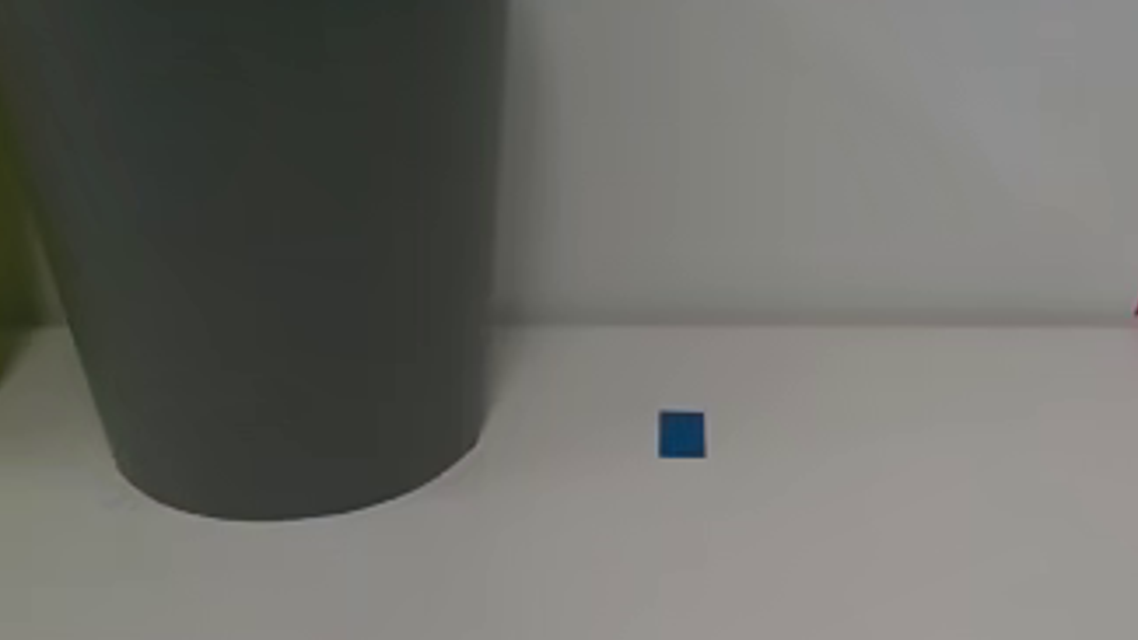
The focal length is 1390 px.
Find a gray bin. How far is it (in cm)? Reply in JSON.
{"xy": [278, 183], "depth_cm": 43.7}
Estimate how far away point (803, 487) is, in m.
0.530
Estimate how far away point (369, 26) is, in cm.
41.7
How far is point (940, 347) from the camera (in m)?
0.628
